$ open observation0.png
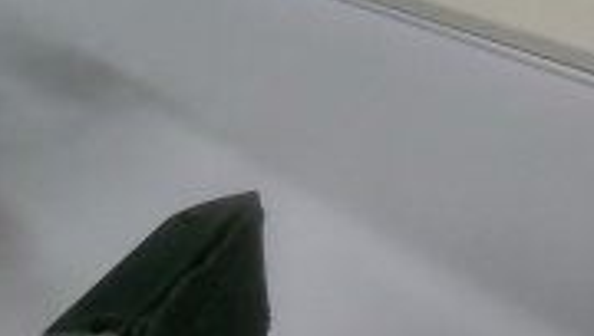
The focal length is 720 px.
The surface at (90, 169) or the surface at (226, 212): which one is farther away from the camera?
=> the surface at (90, 169)
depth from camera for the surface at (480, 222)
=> about 21.3 cm
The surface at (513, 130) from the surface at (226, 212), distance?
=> about 16.5 cm
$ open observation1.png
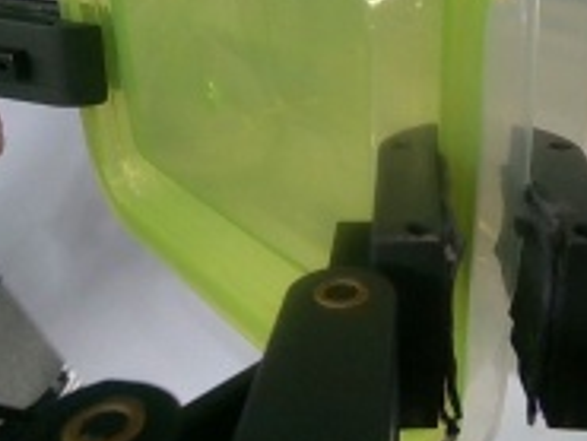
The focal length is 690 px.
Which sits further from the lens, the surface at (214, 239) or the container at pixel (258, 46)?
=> the surface at (214, 239)
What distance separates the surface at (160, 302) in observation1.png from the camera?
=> about 29.2 cm
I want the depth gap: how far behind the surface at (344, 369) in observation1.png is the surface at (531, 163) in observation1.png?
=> about 2.8 cm
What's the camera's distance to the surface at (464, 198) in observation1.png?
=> about 9.1 cm
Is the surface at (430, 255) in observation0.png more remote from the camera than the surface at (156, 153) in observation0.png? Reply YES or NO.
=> NO
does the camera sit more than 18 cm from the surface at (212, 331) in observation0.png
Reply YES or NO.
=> NO
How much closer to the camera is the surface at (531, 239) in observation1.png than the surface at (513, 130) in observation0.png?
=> 15.3 cm
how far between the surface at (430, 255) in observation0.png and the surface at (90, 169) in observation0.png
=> about 14.7 cm
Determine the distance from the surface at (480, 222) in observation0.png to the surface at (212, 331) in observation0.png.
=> about 14.7 cm
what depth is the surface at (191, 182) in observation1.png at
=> about 20.6 cm
